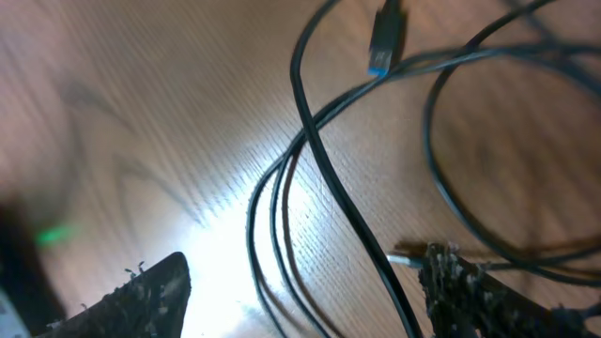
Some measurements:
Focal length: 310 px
gripper advance to level with the small plug at x=387, y=43 (cm):
13.3
the small plug at x=387, y=43 lateral offset from jaws (cm; positive means right):
5.5
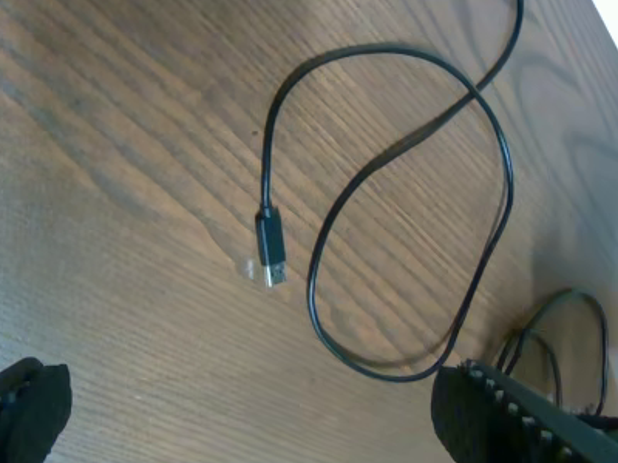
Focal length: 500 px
gripper advance to level with the small plug at x=269, y=218 (cm):
18.5
the small plug at x=269, y=218 lateral offset from jaws (cm; use signs: + is right):
0.9
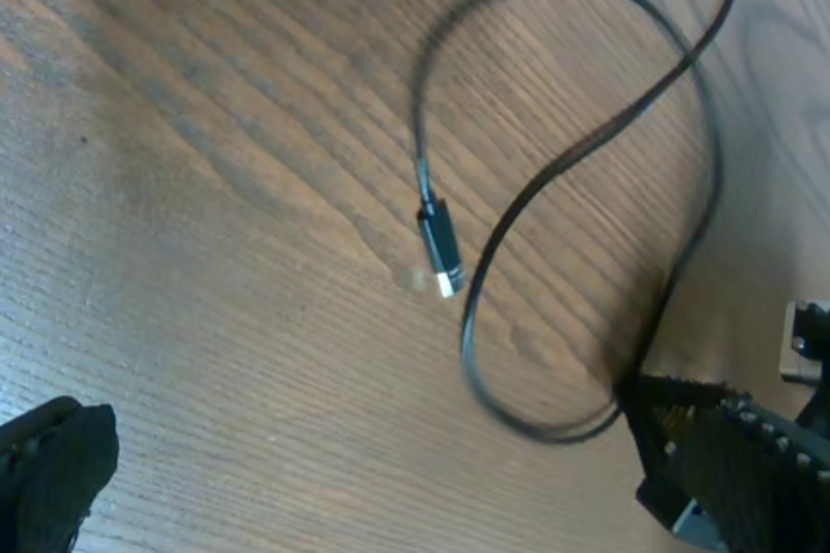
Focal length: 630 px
gripper advance to level with the small plug at x=435, y=225 (cm):
18.6
the small plug at x=435, y=225 lateral offset from jaws (cm; count right as positive):
1.5
